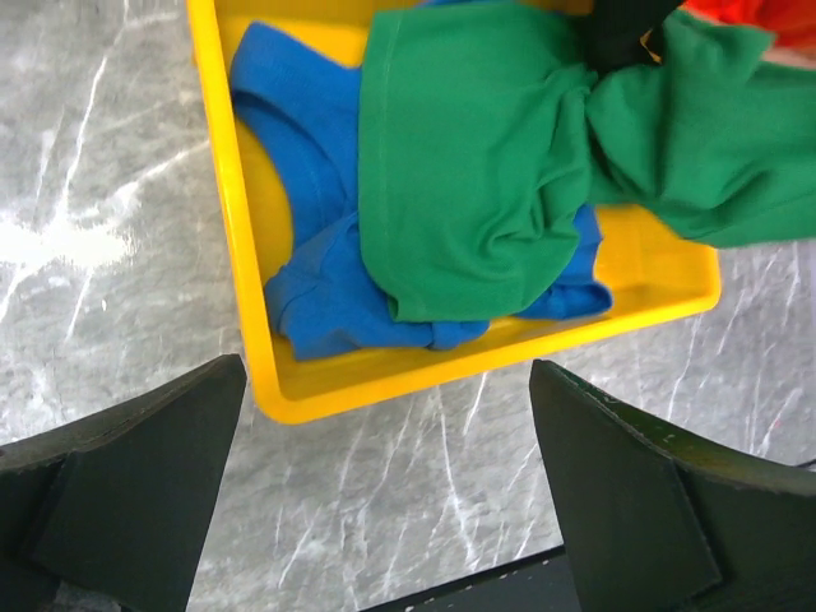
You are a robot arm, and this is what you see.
toward the yellow bin near 661,277, the camera-relative depth direction for the fabric near 482,158: farther
In this picture, the blue garment near 296,98 is positioned, with respect to the fabric near 482,158, to the left.
In the image, the sideways direction away from the yellow bin near 661,277 for the gripper is left.
